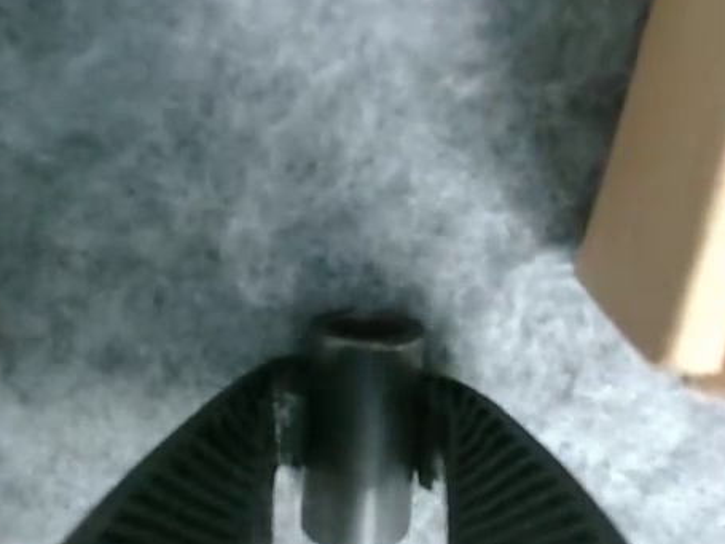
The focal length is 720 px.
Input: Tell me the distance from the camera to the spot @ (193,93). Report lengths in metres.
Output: The depth is 0.106 m.
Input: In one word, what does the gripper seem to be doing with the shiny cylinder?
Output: Grasping
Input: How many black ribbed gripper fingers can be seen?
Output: Two fingers
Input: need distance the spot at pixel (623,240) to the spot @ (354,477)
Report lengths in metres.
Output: 0.051 m
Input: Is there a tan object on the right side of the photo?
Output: Yes, a tan object is partly visible on the right.
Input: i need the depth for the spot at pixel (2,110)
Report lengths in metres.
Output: 0.109 m.
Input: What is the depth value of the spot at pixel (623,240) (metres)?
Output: The spot at pixel (623,240) sits about 0.092 m away.
